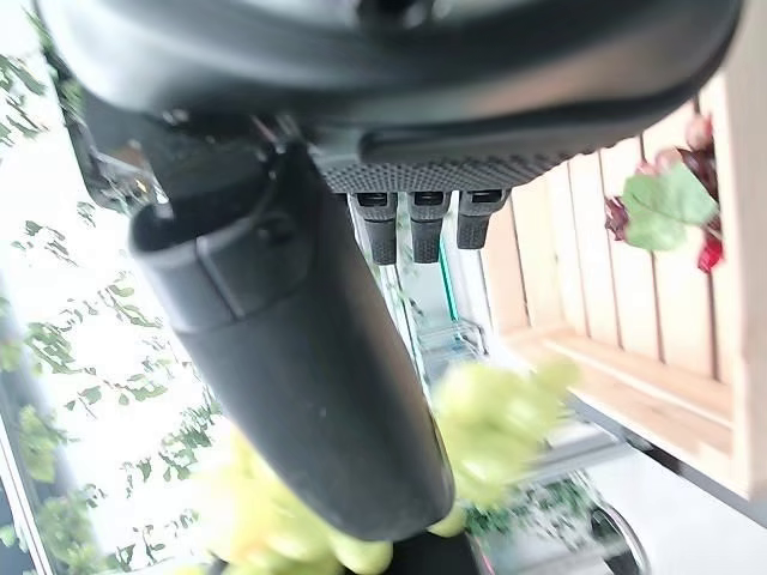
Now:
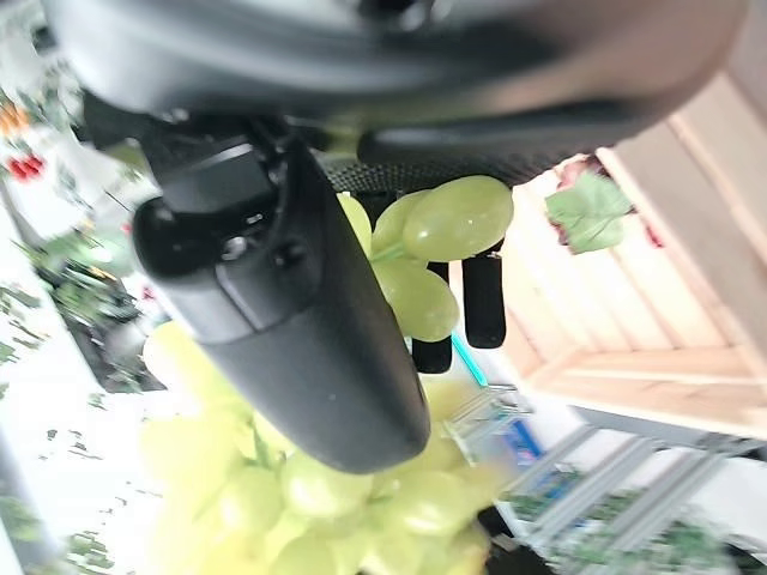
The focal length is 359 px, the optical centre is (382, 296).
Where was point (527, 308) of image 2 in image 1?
[539, 272]
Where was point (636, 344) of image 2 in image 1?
[626, 343]
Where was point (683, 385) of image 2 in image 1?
[653, 398]
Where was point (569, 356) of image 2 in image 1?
[556, 329]
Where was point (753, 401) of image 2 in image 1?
[712, 439]
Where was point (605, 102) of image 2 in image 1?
on the gripper
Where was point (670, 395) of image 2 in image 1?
[637, 402]
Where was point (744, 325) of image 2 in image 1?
[753, 380]
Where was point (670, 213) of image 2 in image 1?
[751, 251]
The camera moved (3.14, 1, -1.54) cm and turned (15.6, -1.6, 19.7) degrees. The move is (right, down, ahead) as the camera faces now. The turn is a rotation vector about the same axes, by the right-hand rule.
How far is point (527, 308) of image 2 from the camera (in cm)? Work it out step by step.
Same point in image 1: (539, 272)
Lens distortion: small
Without the rotation = (539, 272) rotated by (-15.6, 1.6, -19.7) degrees = (550, 315)
Shift in x = 550 - 527 = 23 px
Pixels from centre = 550 - 382 = 168 px
Depth = (focal length * move right - pixels from centre * move ahead) / shift = (359 * 3.14 - 168 * (-1.54)) / 23 = (1127.26 - (-258.72)) / 23 = 1385.98 / 23 = 60.3 cm
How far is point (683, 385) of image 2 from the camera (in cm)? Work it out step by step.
Same point in image 1: (653, 398)
Lens distortion: small
Without the rotation = (653, 398) rotated by (-15.6, 1.6, -19.7) degrees = (731, 400)
Shift in x = 731 - 683 = 48 px
Pixels from centre = 731 - 382 = 349 px
Depth = (focal length * move right - pixels from centre * move ahead) / shift = (359 * 3.14 - 349 * (-1.54)) / 48 = (1127.26 - (-537.46)) / 48 = 1664.72 / 48 = 34.7 cm
